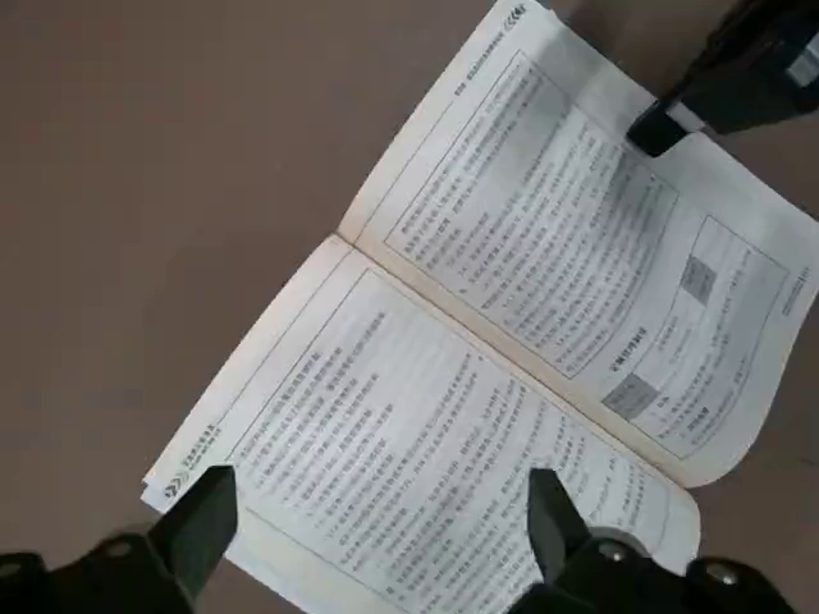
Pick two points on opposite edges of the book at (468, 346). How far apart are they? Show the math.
Physical size ≈ 23.9 cm
Edge pixels: (327, 240), (699, 520)
Size in the image = √((699 − 327)² + (520 − 240)²) = 466 px
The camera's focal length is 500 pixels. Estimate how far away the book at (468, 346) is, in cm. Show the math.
Distance from the camera = focal length × physical size ÷ size in the image = 500 × 23.9 ÷ 466 = 25.6 cm
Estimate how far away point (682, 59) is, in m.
0.282
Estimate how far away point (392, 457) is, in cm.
22.0
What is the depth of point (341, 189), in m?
0.257
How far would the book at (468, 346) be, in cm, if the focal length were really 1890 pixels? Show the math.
Distance from the camera = focal length × physical size ÷ size in the image = 1890 × 23.9 ÷ 466 = 96.9 cm
